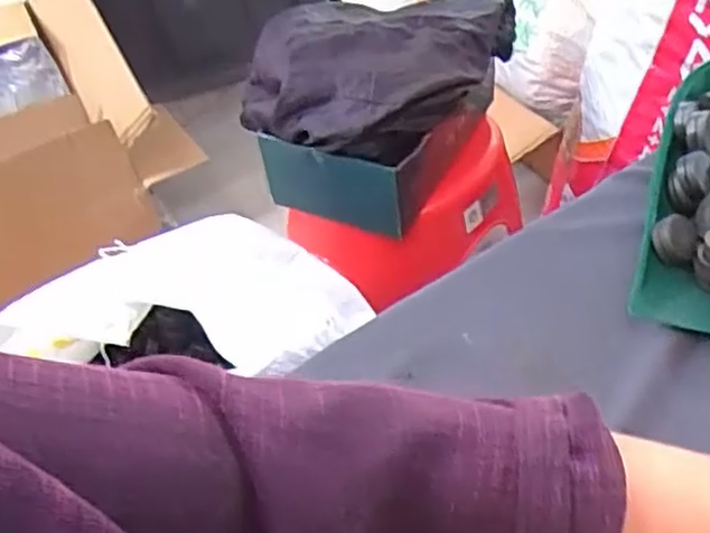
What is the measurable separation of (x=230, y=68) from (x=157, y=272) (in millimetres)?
904

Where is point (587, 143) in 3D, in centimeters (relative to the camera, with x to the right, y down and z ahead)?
(31.4, -16.5, 100.1)

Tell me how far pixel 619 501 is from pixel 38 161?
3.726ft

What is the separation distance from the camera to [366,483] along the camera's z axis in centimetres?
29.5

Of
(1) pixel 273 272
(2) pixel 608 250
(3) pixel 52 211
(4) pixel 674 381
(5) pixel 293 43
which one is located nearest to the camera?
(4) pixel 674 381

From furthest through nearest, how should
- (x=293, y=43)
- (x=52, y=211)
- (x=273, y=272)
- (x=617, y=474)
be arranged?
(x=52, y=211) > (x=293, y=43) > (x=273, y=272) > (x=617, y=474)

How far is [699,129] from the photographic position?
508mm

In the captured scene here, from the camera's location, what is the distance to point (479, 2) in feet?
3.12

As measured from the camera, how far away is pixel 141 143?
4.256 feet

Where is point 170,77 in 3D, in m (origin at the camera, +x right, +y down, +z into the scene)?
(-0.380, -0.394, 1.624)

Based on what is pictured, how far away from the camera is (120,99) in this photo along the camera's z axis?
4.329ft

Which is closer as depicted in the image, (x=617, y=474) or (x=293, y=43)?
(x=617, y=474)

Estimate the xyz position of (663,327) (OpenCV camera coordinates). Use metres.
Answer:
(0.193, 0.038, 0.460)

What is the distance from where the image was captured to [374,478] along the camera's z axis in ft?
0.97

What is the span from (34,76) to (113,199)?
0.30 meters

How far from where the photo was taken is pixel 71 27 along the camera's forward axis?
1395 millimetres

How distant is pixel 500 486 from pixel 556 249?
0.895 ft

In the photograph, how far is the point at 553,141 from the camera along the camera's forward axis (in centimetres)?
126.7

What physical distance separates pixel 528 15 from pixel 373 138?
1.991ft

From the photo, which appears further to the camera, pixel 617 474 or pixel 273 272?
pixel 273 272

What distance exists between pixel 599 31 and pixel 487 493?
31.75 inches

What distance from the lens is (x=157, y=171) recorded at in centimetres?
128.7
